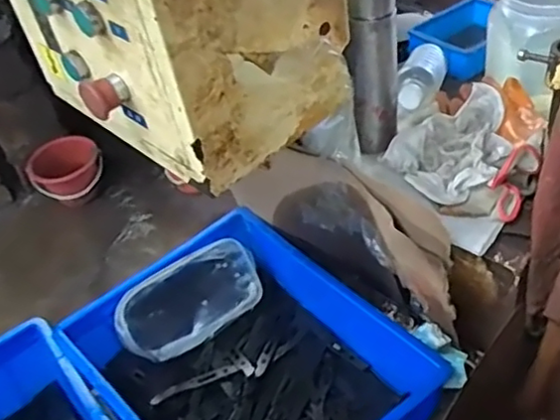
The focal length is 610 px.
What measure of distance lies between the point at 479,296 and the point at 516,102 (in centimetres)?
24.1

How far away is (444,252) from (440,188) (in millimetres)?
87

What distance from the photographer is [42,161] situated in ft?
6.647

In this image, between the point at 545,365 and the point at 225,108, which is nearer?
the point at 225,108

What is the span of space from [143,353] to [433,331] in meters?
0.387

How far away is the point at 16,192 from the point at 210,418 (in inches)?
60.33

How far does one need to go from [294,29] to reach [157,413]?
0.546 meters

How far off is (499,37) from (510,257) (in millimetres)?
352

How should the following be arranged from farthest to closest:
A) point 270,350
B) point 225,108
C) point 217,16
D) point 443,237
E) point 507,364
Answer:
point 270,350
point 507,364
point 443,237
point 225,108
point 217,16

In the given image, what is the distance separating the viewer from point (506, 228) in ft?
2.121

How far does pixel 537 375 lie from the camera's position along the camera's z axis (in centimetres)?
65.1

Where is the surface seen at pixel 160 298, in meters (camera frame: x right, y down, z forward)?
(-0.155, 0.116, 0.884)

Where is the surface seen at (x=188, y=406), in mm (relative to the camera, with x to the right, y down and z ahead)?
(-111, 249, 850)

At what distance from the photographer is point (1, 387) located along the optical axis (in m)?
0.887

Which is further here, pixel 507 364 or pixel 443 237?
pixel 507 364

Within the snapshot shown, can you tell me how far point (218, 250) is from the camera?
0.909 metres

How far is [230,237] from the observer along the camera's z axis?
0.944 meters

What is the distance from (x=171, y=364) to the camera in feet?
2.923

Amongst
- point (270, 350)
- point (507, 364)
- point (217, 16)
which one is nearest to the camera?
point (217, 16)

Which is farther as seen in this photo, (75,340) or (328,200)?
(75,340)

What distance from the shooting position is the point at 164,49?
477 millimetres

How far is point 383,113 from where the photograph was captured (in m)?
0.760

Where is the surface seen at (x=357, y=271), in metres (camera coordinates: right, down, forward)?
(0.113, 0.085, 0.866)
